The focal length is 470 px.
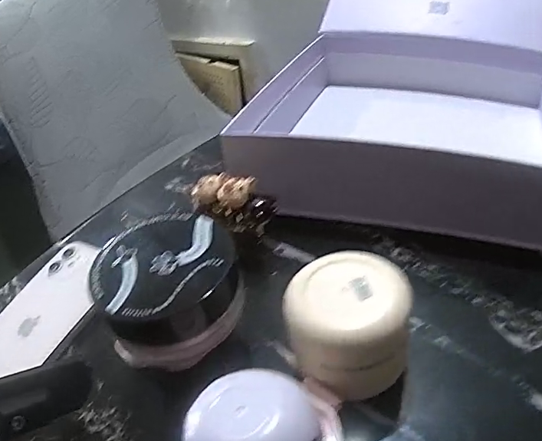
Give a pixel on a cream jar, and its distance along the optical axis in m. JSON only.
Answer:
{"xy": [349, 324], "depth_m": 0.176}

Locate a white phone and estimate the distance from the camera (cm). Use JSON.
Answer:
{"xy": [22, 332], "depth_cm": 26.6}

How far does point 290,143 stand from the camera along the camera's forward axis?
0.921 ft

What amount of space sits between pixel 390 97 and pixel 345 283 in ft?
0.983

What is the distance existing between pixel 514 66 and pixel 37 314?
0.444 meters

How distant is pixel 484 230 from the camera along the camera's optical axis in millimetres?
264

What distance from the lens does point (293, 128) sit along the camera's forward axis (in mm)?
408

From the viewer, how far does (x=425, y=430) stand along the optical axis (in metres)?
0.181

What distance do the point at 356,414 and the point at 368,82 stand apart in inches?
14.14

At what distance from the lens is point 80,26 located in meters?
0.848

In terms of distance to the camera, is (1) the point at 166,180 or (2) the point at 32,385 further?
(1) the point at 166,180

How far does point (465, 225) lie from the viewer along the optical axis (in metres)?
0.268

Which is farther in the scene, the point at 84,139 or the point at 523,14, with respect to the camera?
the point at 84,139

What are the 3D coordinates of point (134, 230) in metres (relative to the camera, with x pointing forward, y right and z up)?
(0.219, -0.065, -0.002)

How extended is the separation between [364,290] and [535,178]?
5.01 inches

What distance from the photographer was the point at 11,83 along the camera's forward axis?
75.4 cm

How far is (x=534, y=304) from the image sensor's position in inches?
8.86

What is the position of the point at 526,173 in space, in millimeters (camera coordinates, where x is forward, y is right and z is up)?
(233, 137, 32)

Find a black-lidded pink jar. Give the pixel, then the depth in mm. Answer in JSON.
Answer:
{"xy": [168, 286], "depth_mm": 188}

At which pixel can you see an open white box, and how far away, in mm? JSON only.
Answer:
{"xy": [405, 171], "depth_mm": 263}

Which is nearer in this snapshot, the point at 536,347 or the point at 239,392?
the point at 239,392
